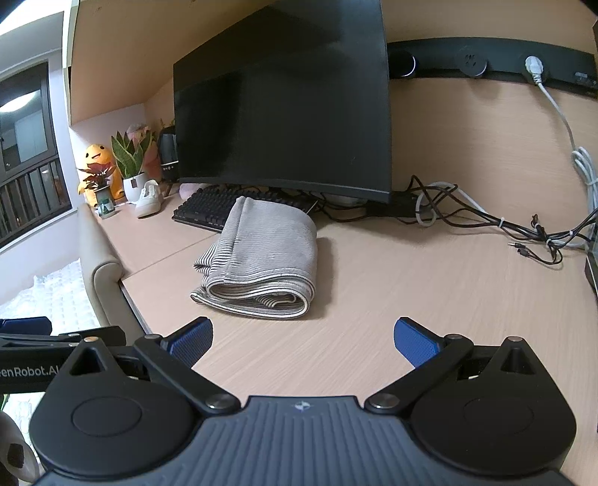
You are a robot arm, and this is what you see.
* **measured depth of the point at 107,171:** 110.7 cm
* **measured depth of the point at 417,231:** 47.6 cm
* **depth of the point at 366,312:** 31.1 cm
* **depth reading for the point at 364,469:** 3.6 cm
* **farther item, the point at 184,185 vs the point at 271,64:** the point at 184,185
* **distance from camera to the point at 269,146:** 50.2 cm
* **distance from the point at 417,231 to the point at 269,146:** 31.9 cm
